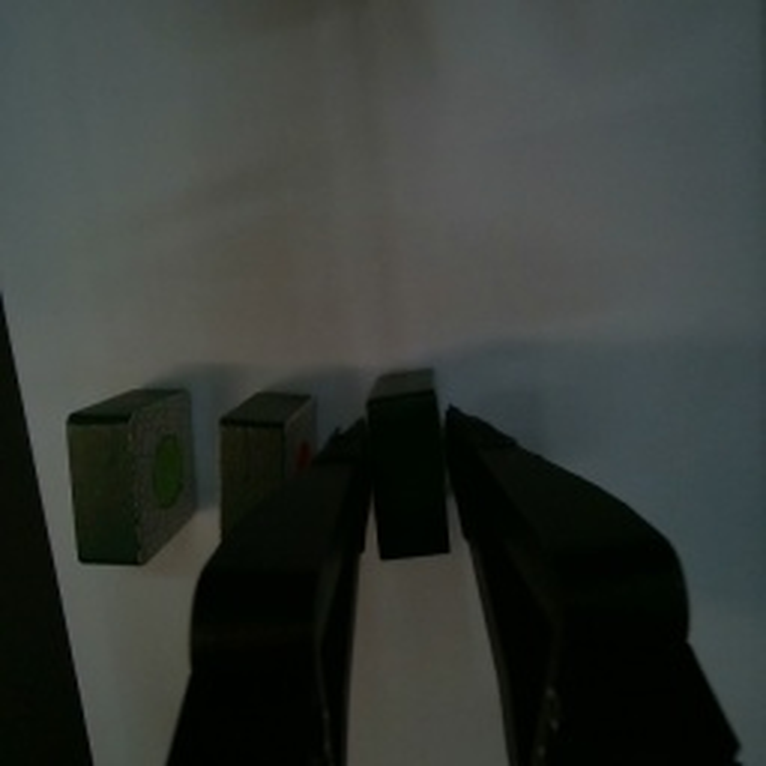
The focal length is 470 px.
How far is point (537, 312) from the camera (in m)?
0.16
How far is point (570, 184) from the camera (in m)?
0.15
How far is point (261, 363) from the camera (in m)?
0.17
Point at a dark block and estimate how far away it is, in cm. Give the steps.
Position in the image: (402, 408)
Opposite edges: (372, 467), (440, 462)
Size in pixels = sqrt((440 - 372)^2 + (467 - 462)^2) = 68 px
True size ≈ 1.9 cm
Distance from the camera = focal length * true size / size in pixels = 470 * 1.9 / 68 = 13.1 cm
